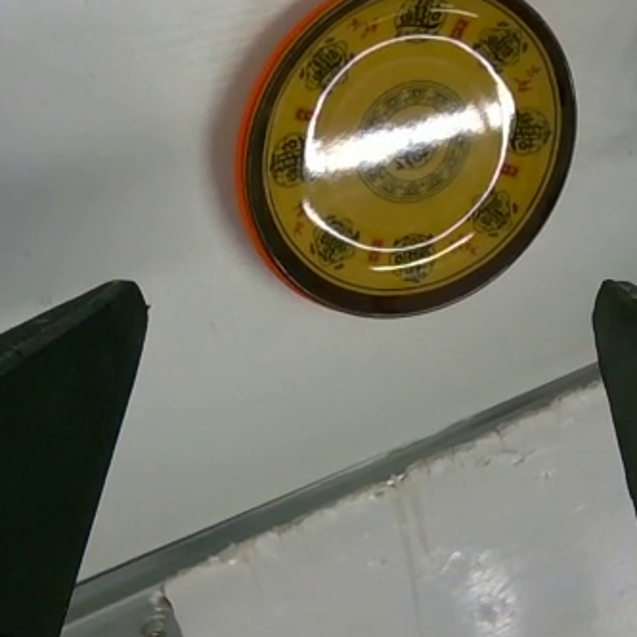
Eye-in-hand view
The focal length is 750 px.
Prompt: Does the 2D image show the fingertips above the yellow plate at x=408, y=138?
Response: no

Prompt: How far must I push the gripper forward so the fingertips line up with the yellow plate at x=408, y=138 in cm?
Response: 14.6 cm

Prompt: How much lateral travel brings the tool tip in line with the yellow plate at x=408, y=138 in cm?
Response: right by 1.2 cm

